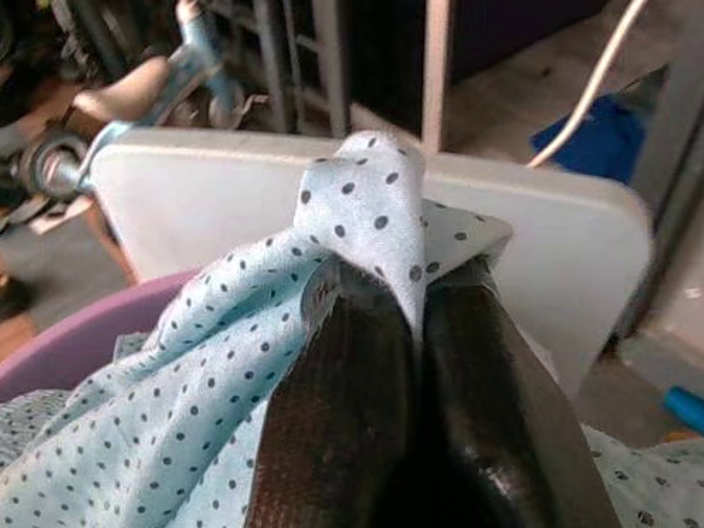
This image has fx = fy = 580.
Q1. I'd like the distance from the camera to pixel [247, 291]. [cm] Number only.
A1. 11

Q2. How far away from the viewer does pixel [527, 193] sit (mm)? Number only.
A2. 304

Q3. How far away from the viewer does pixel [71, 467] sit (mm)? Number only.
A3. 153

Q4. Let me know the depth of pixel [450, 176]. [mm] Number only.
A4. 313

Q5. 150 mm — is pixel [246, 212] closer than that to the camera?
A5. No.

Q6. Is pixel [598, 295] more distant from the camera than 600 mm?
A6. No.

